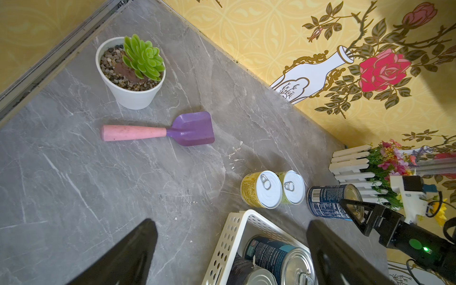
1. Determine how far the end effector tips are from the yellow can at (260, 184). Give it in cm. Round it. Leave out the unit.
26
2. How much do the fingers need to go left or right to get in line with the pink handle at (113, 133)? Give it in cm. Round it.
left 19
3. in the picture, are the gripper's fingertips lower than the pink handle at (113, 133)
yes
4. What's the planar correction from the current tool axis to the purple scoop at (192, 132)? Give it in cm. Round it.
left 8, down 6
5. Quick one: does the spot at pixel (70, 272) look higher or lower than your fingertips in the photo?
lower
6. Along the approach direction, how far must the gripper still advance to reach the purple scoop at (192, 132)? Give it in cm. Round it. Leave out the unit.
25
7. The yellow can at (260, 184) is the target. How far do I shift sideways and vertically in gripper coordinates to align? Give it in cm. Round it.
right 7, down 15
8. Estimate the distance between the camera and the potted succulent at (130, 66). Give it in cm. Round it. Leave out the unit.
23
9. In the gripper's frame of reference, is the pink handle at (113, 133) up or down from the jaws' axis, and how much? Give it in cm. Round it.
down 2
